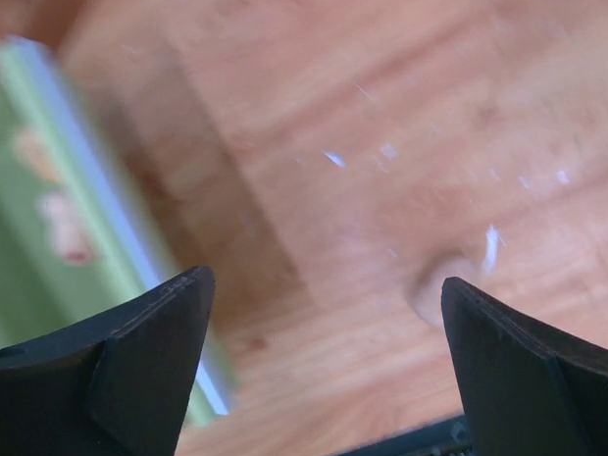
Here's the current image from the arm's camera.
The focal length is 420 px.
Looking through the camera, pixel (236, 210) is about 0.364 m away.
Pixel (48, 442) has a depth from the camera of 0.067 m.
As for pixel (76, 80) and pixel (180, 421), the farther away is pixel (76, 80).
